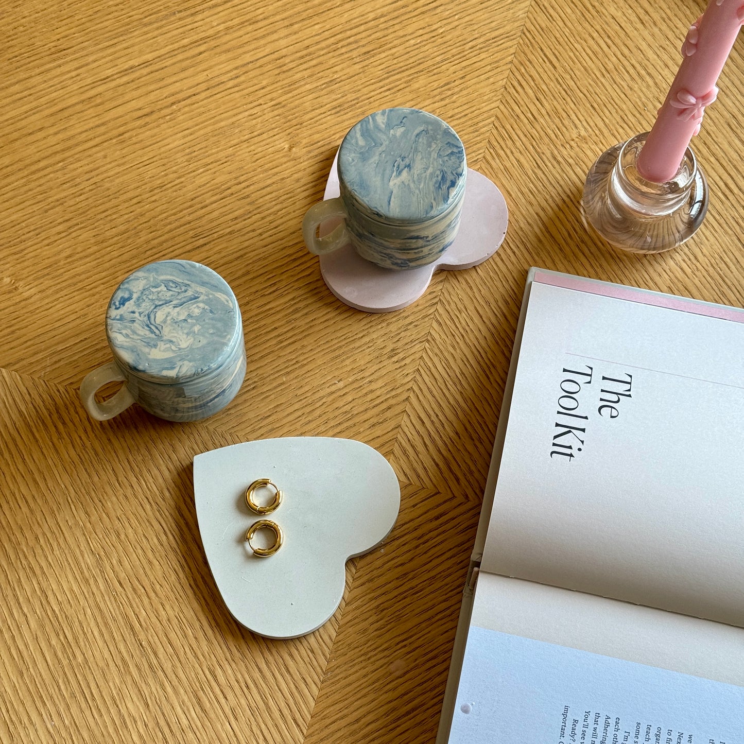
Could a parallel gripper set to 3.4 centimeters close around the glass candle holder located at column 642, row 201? No
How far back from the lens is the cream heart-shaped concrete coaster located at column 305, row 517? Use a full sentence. The cream heart-shaped concrete coaster located at column 305, row 517 lies at roughly 60 centimeters from the camera.
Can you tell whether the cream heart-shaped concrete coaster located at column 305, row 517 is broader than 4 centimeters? Yes
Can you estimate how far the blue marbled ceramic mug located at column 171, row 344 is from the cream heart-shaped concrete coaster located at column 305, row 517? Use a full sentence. The straight-line distance between the cream heart-shaped concrete coaster located at column 305, row 517 and the blue marbled ceramic mug located at column 171, row 344 is 11 centimeters.
